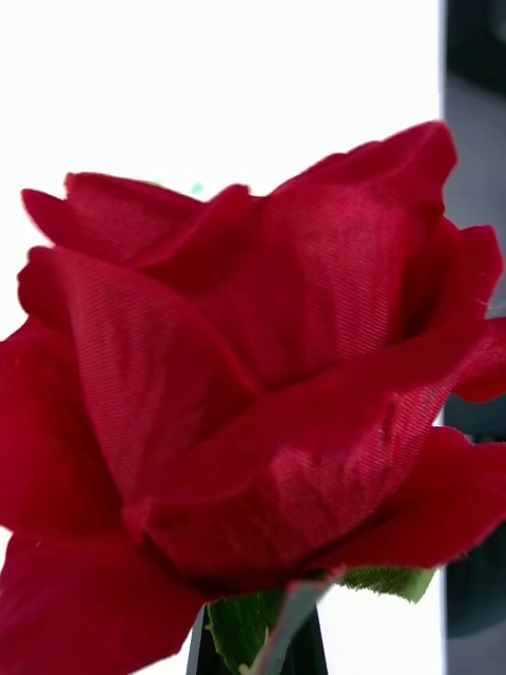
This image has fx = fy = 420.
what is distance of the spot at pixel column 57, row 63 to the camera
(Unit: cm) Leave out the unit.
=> 22.5
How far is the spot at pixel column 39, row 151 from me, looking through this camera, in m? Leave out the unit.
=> 0.223
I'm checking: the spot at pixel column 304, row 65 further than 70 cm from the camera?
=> no
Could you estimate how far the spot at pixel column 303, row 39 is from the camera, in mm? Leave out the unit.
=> 283
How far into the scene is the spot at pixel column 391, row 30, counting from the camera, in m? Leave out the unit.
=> 0.311
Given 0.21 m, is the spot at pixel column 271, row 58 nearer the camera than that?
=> no
